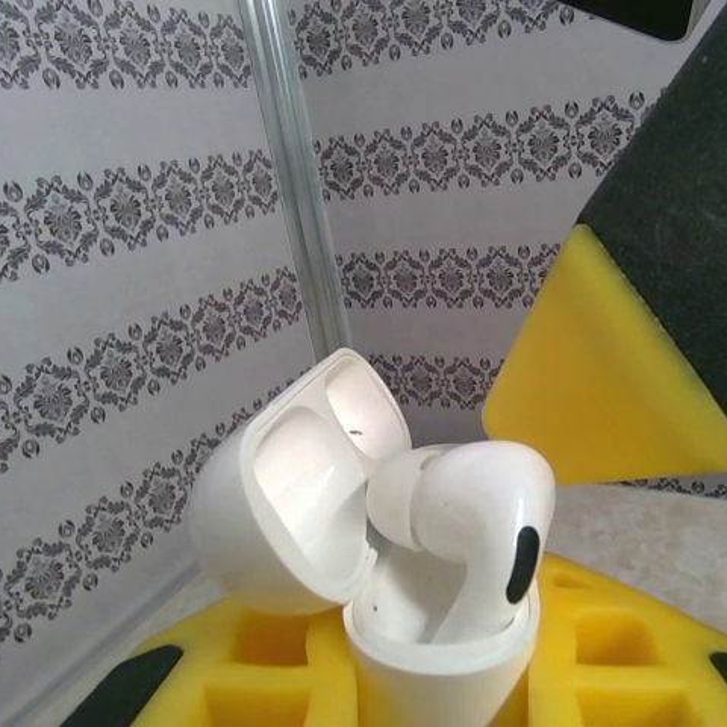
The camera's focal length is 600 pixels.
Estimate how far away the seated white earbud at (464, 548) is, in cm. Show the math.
Physical size ≈ 2.1 cm
Edges: (456, 446), (472, 637)
Size in pixels = √((472 - 456)² + (637 - 446)²) = 192 px
Depth = focal length × physical size / size in pixels = 600 × 2.1 / 192 = 6.6 cm
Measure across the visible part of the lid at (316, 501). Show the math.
Physical size ≈ 2.1 cm
Edges: (249, 422), (372, 567)
Size in pixels = √((372 - 249)² + (567 - 422)²) = 190 px
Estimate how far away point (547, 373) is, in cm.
8.4
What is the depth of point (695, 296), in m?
0.07
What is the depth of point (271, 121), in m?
0.68
